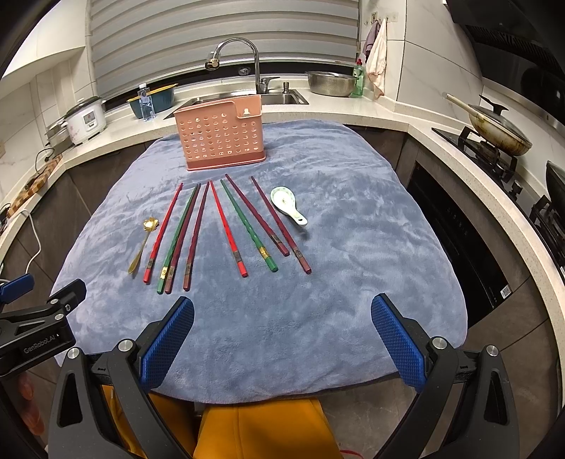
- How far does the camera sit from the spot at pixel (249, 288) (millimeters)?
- 252 mm
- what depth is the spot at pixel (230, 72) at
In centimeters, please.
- 97.6 cm
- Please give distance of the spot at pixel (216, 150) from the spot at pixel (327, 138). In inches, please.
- 12.1 in
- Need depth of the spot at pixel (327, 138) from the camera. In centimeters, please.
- 55.5 cm
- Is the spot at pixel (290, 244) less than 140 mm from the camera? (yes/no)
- no
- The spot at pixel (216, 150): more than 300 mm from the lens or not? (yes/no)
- yes
